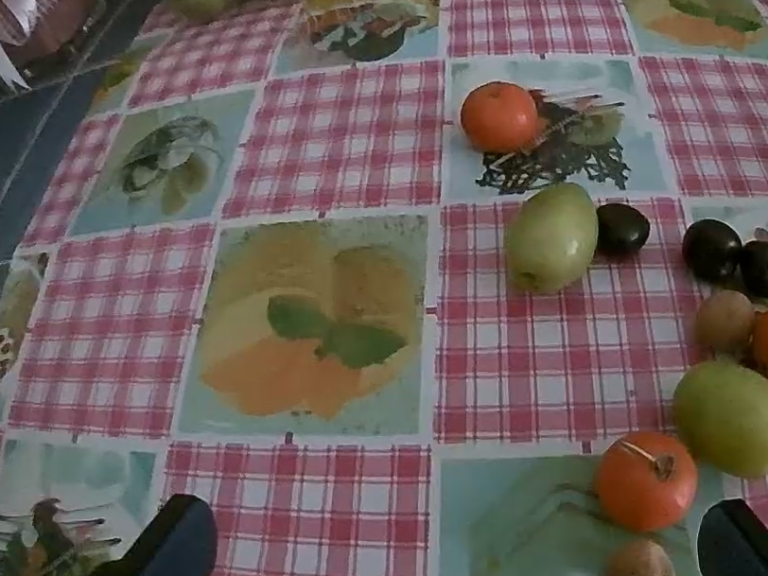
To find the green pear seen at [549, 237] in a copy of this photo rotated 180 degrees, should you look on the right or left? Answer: left
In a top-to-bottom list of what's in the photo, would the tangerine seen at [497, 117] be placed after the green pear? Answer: no
